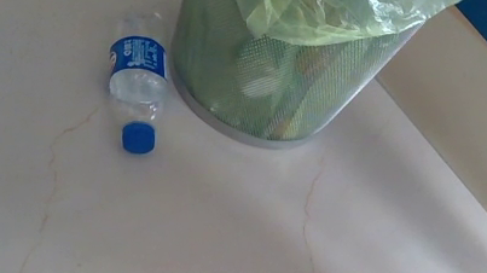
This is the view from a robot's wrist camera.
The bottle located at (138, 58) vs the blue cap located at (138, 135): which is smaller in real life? the blue cap
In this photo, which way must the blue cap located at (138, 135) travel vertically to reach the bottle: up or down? up
